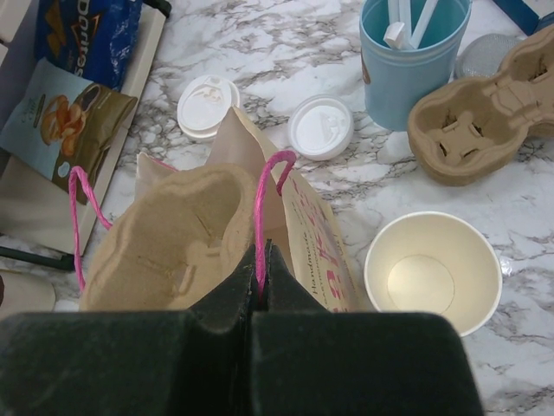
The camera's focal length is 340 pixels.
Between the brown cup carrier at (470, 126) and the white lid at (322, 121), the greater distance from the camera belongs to the white lid.
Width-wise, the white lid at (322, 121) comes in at 9 cm.
